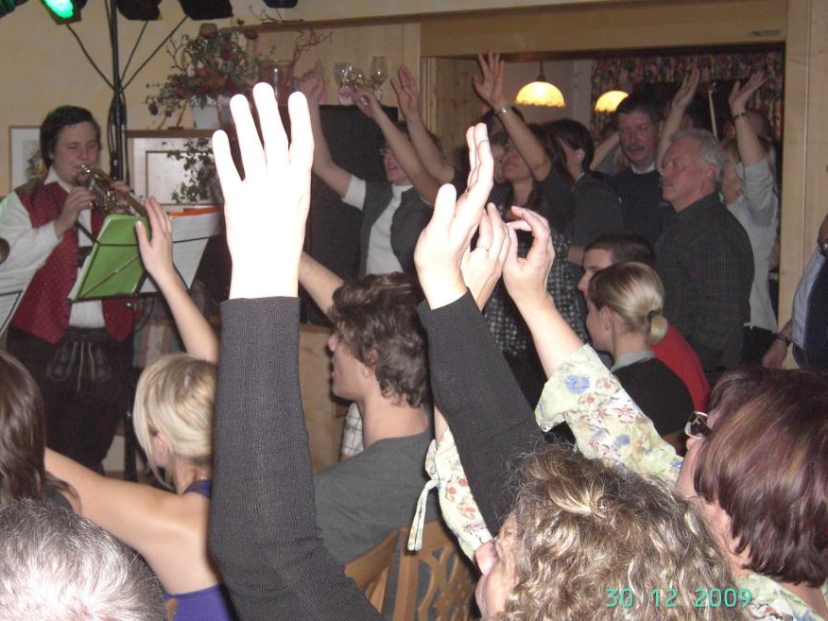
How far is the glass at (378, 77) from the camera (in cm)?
590.0
